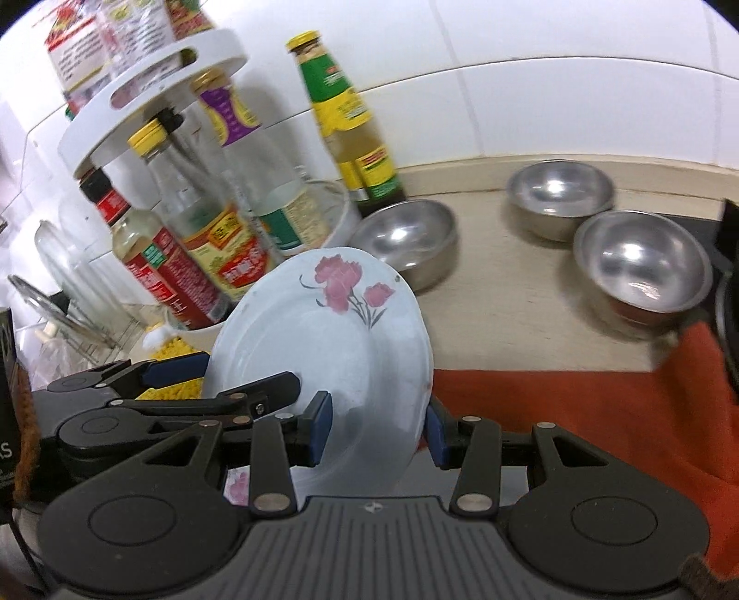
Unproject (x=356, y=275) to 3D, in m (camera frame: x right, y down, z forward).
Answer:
(-0.008, -0.022, 0.170)

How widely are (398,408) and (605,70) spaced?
407 mm

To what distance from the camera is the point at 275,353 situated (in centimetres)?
18.9

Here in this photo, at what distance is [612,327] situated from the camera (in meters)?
0.215

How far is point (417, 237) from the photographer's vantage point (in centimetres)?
35.3

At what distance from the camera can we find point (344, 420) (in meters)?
0.147

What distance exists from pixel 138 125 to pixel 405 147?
0.342 m

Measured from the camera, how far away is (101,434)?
10.1cm

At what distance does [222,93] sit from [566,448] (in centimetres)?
33.2

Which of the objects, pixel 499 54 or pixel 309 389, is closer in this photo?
pixel 309 389

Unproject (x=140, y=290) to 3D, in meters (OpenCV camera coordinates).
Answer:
(-0.383, -0.049, 0.474)

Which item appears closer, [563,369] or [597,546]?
[597,546]

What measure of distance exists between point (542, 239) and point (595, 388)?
18.1 centimetres

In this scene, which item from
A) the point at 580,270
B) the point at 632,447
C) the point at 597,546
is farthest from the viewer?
the point at 580,270

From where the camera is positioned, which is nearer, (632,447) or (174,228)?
(632,447)

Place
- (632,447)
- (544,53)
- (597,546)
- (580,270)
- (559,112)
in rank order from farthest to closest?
(559,112), (544,53), (580,270), (632,447), (597,546)

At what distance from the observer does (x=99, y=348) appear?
47.1cm

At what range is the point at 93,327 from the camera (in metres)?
0.458

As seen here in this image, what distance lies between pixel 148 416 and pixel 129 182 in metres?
0.474

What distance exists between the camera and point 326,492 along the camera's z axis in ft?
0.444

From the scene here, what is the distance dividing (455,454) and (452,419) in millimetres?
14

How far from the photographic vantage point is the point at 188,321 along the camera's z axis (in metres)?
0.355

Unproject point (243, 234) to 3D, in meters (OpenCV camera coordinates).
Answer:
(-0.122, -0.081, 0.302)
